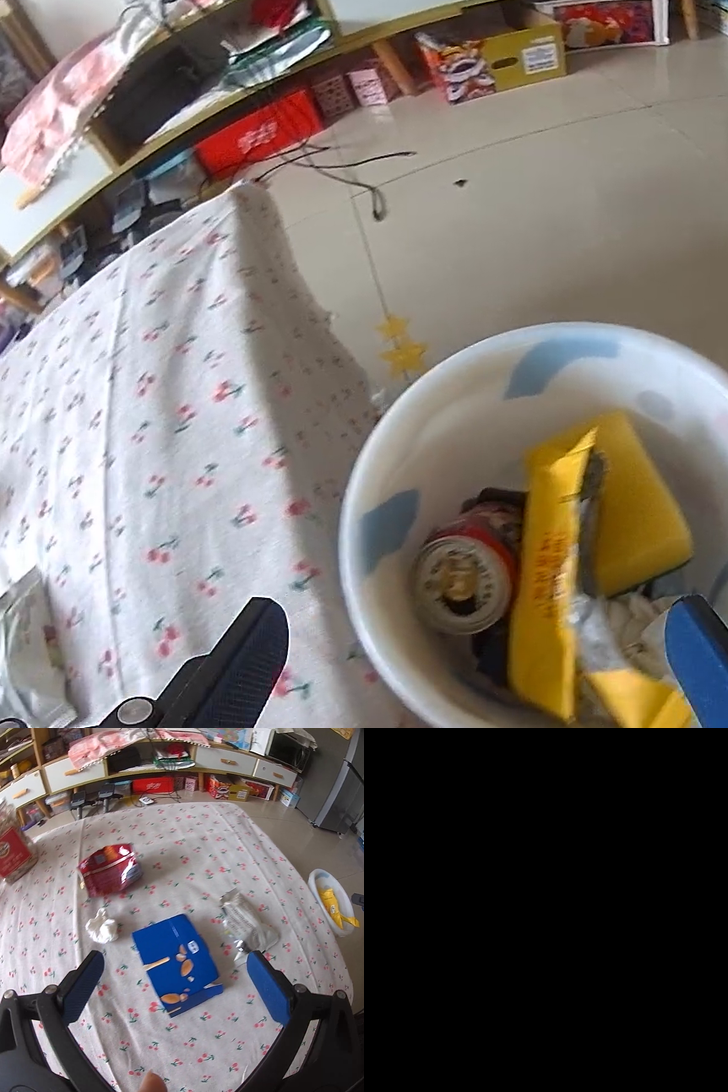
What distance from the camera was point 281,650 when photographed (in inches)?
3.88

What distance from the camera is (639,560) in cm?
19.0

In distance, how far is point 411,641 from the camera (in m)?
0.181

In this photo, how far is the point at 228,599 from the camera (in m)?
0.202

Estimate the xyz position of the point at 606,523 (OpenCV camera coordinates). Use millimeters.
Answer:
(108, 70, 207)

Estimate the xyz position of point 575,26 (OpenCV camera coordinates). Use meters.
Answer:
(0.426, -0.822, 0.969)

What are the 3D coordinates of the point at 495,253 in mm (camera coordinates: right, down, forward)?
(176, -157, 697)

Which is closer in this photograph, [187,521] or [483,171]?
[187,521]

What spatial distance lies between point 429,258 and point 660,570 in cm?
60.1

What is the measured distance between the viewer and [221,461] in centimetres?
24.6

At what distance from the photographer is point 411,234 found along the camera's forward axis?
0.783 metres

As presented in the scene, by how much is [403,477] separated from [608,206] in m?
0.630

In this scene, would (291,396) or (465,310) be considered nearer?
(291,396)

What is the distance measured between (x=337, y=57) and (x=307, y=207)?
43.1cm

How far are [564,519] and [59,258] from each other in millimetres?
1355

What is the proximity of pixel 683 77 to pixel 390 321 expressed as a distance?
0.877 m

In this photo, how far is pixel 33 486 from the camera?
1.001 ft

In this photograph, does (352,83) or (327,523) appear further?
(352,83)

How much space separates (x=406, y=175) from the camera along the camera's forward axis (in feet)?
2.922

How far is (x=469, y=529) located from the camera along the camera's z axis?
0.227m

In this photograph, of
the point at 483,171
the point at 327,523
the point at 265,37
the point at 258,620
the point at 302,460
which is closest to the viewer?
the point at 258,620

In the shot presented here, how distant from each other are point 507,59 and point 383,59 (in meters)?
0.265

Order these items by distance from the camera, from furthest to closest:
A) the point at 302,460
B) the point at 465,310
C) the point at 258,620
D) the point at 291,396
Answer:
the point at 465,310 > the point at 291,396 > the point at 302,460 > the point at 258,620
